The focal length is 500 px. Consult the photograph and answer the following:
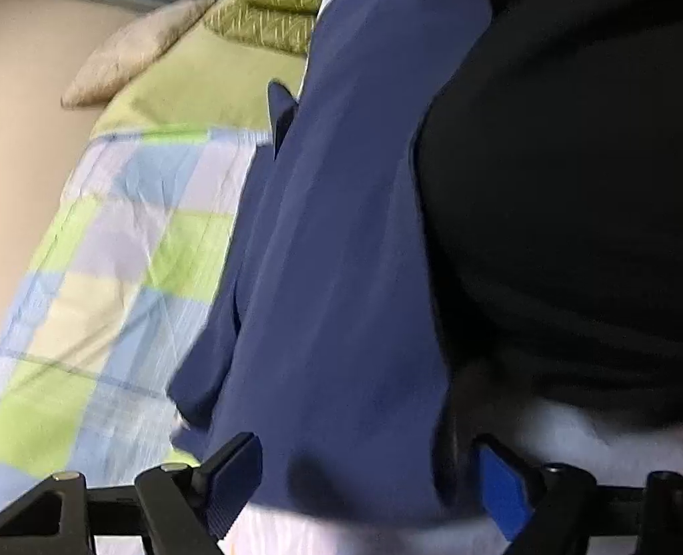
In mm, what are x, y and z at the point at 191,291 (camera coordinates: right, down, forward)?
(-243, 20, 777)

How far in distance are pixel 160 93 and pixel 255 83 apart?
22.7cm

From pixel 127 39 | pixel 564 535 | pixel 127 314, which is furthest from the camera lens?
pixel 127 39

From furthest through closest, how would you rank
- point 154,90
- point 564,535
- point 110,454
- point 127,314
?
point 154,90
point 127,314
point 110,454
point 564,535

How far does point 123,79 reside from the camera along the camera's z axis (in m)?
1.217

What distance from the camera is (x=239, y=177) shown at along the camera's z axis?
0.891 meters

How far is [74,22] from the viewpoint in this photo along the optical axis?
4.870 ft

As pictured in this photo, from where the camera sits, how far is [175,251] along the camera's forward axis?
2.653ft

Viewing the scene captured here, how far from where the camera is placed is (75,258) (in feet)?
2.502

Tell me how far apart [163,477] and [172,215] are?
2.649 ft

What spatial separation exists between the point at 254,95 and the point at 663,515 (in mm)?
1137

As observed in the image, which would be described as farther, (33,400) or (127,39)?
(127,39)

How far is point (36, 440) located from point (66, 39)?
4.897 feet

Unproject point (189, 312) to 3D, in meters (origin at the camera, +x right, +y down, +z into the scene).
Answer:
(-0.240, 0.052, 0.758)

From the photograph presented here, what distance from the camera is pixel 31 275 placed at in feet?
2.502

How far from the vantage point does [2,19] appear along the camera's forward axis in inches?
54.42

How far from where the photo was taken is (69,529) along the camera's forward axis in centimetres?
6.8

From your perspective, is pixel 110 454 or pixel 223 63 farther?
pixel 223 63

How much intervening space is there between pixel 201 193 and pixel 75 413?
17.46 inches

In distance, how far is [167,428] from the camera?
65.0 centimetres

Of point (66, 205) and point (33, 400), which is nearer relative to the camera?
point (33, 400)

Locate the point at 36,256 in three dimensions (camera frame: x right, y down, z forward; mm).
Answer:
(-563, -51, 792)

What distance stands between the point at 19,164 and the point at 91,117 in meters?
0.266
